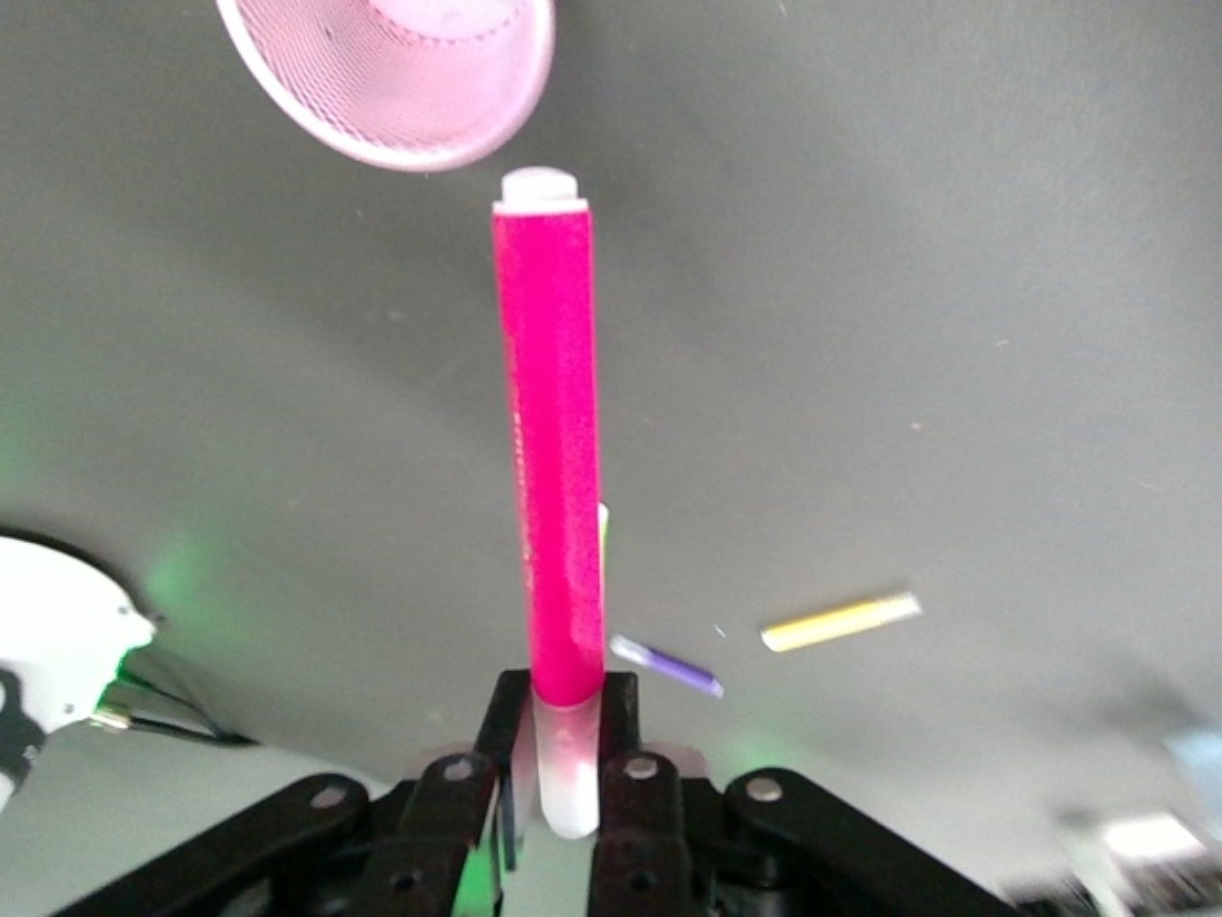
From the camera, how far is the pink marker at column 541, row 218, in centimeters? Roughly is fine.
The pink marker at column 541, row 218 appears at a camera distance of 11 cm.
